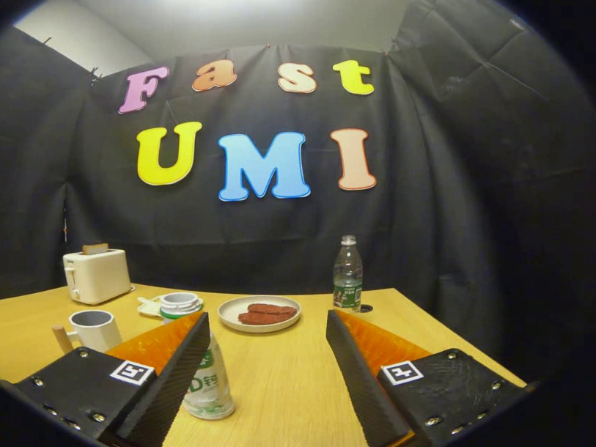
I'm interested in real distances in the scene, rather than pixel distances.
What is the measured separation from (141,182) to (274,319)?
2.852 feet

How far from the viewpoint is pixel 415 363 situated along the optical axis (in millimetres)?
71

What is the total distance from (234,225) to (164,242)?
31.8 centimetres

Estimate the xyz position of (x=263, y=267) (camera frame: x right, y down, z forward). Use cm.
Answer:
(-12.8, 19.3, 88.8)

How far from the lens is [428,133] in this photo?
79.0 cm

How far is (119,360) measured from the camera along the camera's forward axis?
2.33 inches

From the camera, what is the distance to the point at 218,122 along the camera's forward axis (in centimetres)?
88.2

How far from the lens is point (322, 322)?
0.506m

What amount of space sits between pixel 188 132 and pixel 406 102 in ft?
3.141

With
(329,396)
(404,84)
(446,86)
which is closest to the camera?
(329,396)

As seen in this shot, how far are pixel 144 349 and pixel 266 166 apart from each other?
863 millimetres

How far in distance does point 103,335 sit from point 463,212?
0.971 meters

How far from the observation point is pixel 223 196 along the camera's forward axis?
2.871ft

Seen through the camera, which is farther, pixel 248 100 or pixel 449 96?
pixel 248 100

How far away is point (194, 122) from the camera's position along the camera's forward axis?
2.898ft

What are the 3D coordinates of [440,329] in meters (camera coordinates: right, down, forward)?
(0.289, 0.238, 0.369)

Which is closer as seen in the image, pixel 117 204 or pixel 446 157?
pixel 446 157

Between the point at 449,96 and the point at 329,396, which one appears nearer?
the point at 329,396

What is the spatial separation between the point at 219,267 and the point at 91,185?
828mm

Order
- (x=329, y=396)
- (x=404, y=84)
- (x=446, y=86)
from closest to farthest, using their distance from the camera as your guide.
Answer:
1. (x=329, y=396)
2. (x=446, y=86)
3. (x=404, y=84)

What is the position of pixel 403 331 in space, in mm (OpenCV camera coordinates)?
(214, 243, 397)

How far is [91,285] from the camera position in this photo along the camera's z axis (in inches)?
19.43

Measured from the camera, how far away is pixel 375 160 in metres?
0.908
